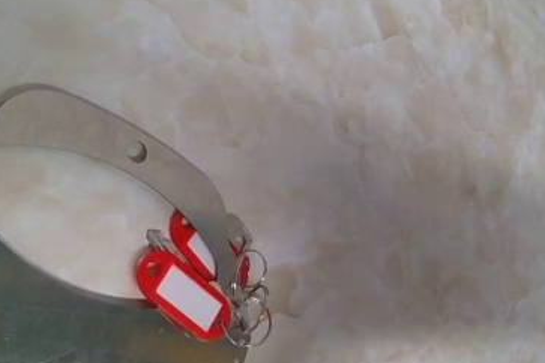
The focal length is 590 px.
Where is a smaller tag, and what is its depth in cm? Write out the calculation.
Location: (198, 309)
Edge pixels: (166, 315), (199, 276)
Span in the image = sqrt((199 - 166)^2 + (315 - 276)^2) = 51 px
Real span: about 2.2 cm
Distance from the camera = focal length * real span / span in the image = 590 * 2.2 / 51 = 25.5 cm
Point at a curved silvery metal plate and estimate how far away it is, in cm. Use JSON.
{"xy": [8, 336], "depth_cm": 20.7}
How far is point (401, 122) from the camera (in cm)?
37.9
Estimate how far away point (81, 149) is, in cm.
23.0
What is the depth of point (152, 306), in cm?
24.6
